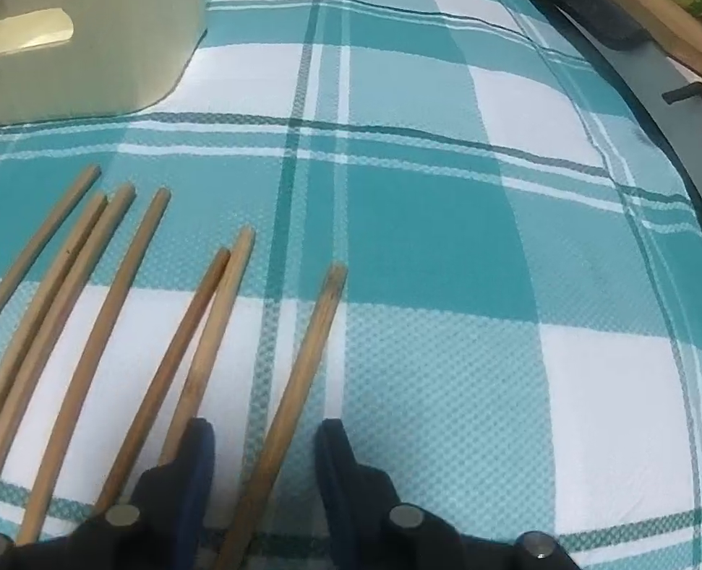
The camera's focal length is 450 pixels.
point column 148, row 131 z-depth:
18.3 cm
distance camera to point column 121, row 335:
13.0 cm
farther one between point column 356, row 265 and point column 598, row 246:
Point column 598, row 246
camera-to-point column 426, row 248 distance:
16.6 cm
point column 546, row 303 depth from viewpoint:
16.1 cm
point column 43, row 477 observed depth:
9.8 cm
